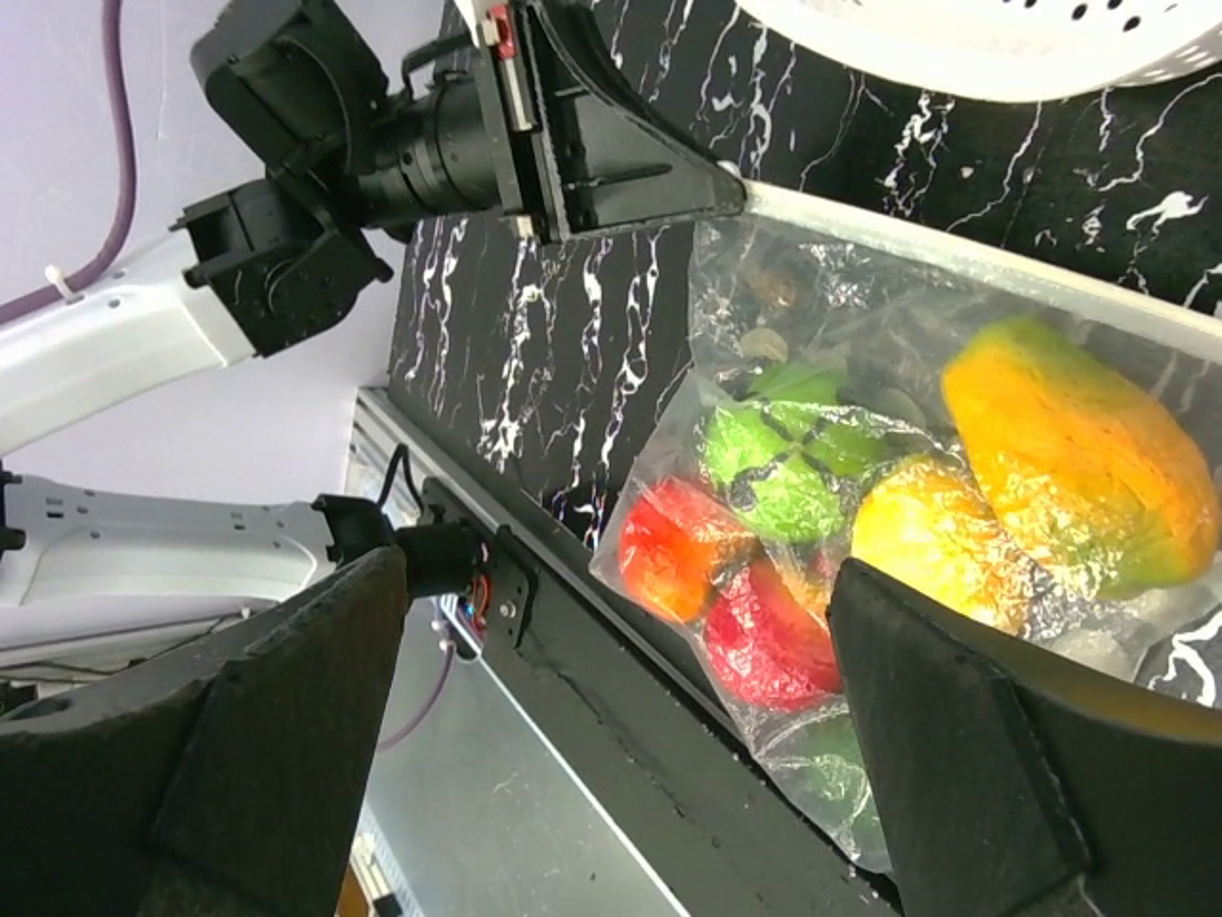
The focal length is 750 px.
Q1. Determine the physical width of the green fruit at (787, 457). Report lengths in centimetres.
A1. about 7 centimetres

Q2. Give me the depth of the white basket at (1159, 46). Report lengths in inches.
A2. about 8 inches

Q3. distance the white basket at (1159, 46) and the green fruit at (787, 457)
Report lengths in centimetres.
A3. about 18 centimetres

